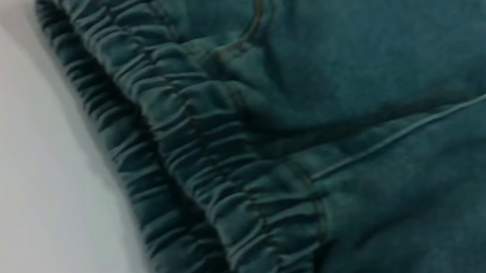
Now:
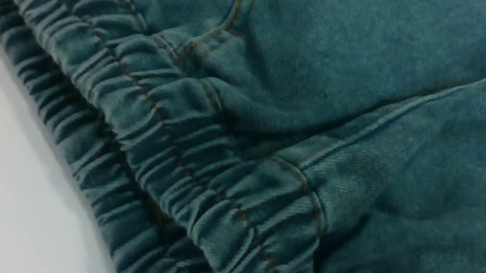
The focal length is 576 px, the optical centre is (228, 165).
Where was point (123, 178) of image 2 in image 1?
[155, 165]
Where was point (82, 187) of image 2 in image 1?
[120, 170]
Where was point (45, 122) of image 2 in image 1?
[89, 114]
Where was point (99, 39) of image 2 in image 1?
[137, 45]
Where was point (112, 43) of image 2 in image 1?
[148, 49]
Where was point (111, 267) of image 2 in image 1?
[140, 239]
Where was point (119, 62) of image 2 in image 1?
[154, 65]
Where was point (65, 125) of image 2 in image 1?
[107, 116]
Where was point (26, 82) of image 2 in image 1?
[73, 81]
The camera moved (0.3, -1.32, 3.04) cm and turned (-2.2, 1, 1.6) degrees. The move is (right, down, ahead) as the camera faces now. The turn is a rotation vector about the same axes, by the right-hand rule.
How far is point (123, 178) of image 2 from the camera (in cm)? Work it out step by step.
Match in image 1: (155, 165)
Lens distortion: small
Without the rotation = (155, 165) rotated by (2.2, -1, -1.6) degrees = (144, 145)
Parallax in y = 145 − 178 = -33 px
Pixels from centre = 145 − 165 = -20 px
Depth = (focal length × move down − pixels from centre × move ahead) ÷ parallax = (576 × (-1.32) − (-20) × 3.04) ÷ (-33) = (-760.32 − (-60.8)) ÷ (-33) = -699.52 ÷ (-33) = 21.2 cm
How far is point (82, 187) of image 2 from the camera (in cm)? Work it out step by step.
Match in image 1: (120, 170)
Lens distortion: small
Without the rotation = (120, 170) rotated by (2.2, -1, -1.6) degrees = (109, 151)
Parallax in y = 151 − 187 = -36 px
Pixels from centre = 151 − 165 = -14 px
Depth = (focal length × move down − pixels from centre × move ahead) ÷ parallax = (576 × (-1.32) − (-14) × 3.04) ÷ (-36) = (-760.32 − (-42.56)) ÷ (-36) = -717.76 ÷ (-36) = 19.9 cm
